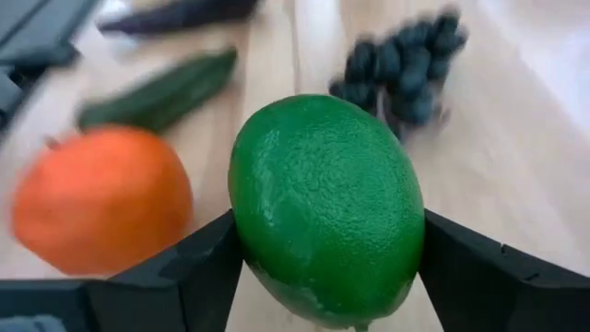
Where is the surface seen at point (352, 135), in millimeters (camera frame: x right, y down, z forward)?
(17, -10, 89)

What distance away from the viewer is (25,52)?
0.282 meters

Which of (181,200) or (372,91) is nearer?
(181,200)

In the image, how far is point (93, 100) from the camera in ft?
0.813

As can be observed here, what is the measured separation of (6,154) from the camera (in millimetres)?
217

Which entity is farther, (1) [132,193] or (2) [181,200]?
(2) [181,200]

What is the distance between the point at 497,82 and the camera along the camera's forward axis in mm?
234

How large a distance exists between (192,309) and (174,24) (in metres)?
0.292

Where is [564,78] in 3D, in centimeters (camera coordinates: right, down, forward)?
(21.1, -7.0, 23.2)

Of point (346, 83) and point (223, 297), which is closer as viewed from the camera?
point (223, 297)

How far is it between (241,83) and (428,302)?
8.04 inches

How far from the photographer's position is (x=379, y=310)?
0.280ft

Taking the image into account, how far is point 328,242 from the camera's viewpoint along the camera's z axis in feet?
0.263

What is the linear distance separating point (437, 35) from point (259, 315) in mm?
209

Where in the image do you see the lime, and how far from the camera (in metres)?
[327,207], 0.081 metres

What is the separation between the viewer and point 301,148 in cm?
8.6

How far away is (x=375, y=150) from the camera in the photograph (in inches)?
3.49

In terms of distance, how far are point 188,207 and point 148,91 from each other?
104mm
